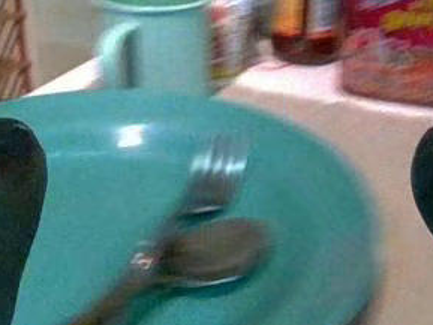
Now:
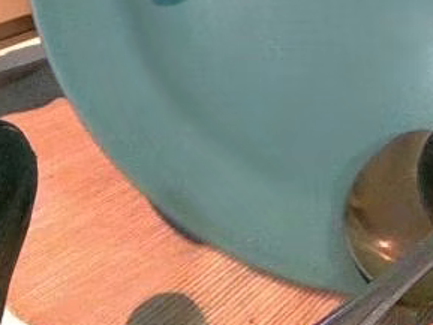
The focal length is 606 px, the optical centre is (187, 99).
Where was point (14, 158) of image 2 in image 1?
on the gripper
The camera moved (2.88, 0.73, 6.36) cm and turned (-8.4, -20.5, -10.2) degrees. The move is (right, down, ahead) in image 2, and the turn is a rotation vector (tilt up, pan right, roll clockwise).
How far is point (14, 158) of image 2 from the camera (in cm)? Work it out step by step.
Same point in image 1: it moves with the camera, so can't triangulate
Depth by eye ≈ 9.5 cm
